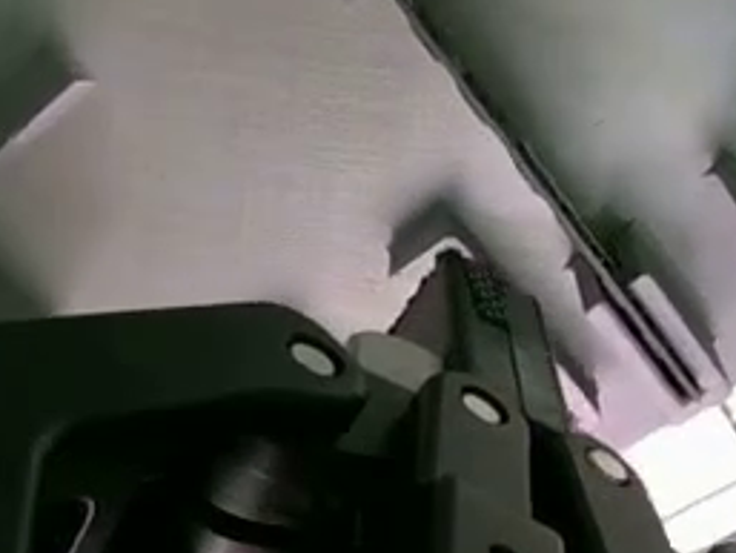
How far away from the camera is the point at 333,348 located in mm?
121

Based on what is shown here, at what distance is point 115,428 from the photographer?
9.6 centimetres

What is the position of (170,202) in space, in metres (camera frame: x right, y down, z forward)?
(-0.042, -0.016, 0.248)

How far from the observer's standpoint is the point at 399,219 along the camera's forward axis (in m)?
0.247

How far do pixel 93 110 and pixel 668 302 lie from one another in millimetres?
124

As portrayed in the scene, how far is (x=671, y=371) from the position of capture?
0.766ft

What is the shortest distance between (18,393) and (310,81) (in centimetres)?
15.3

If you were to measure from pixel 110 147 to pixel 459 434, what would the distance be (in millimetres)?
150

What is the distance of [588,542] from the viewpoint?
113mm

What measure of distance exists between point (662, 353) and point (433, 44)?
0.251ft

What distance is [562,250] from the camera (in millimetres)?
248

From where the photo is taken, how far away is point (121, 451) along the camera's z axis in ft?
0.324

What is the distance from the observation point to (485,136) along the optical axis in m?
0.238

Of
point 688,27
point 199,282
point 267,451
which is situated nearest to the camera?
point 267,451

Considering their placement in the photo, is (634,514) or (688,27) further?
(688,27)

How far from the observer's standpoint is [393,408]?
12.4 cm

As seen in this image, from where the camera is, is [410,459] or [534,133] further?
[534,133]

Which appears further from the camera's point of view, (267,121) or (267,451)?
(267,121)

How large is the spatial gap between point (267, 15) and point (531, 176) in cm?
6.1

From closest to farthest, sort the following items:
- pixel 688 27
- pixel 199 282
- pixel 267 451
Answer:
pixel 267 451, pixel 688 27, pixel 199 282

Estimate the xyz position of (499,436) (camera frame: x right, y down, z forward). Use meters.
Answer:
(0.014, 0.017, 0.119)

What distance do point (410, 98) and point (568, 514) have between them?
0.133m

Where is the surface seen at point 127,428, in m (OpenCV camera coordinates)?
(-0.021, 0.013, 0.097)
